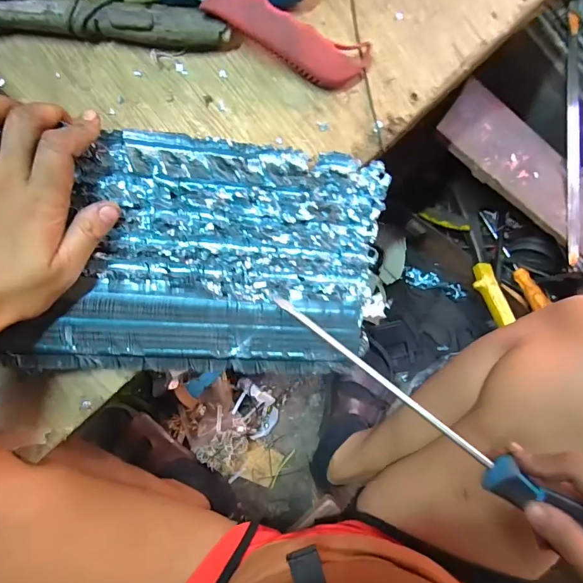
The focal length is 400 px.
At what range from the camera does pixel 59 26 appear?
11.88 inches

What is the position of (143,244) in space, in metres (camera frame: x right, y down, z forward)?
(-0.108, -0.032, 0.302)

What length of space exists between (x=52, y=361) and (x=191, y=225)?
0.142 m

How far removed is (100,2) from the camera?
30.0cm

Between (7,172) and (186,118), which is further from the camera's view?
(186,118)

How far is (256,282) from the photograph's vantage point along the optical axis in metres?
0.316

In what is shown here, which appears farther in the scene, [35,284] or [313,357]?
[313,357]

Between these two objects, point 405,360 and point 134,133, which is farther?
point 405,360

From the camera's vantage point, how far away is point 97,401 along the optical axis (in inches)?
12.77

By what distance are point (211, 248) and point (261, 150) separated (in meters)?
0.080

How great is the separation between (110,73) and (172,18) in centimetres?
6.1

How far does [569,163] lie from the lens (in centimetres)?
46.9

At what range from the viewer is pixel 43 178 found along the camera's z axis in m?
0.258

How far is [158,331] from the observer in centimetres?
29.9

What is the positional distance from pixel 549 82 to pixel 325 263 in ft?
1.330

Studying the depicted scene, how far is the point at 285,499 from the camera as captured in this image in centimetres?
66.8

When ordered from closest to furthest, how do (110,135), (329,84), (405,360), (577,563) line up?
(577,563), (110,135), (329,84), (405,360)

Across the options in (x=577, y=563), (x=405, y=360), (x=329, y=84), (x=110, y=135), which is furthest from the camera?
(x=405, y=360)

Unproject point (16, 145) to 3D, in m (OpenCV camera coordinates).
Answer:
(-0.164, -0.085, 0.254)

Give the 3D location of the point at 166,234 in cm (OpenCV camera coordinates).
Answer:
(-9.0, -3.8, 29.9)

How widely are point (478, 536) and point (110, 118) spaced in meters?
0.462

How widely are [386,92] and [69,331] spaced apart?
0.302 m

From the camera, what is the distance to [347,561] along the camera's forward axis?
322 mm
